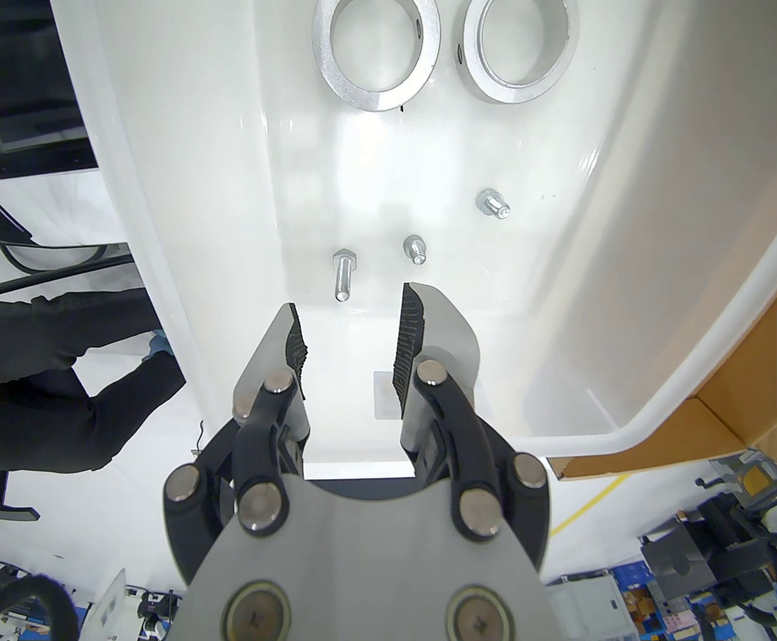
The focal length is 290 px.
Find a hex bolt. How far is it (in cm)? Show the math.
Location: (342, 277)
Opposite edges: (344, 249), (344, 301)
Size in pixels = 301 - 249 = 52 px
Actual size: about 3.1 cm
Depth = focal length * actual size / size in pixels = 290 * 3.1 / 52 = 17.3 cm
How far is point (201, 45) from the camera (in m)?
0.116
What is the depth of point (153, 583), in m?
3.420
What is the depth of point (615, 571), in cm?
411.2
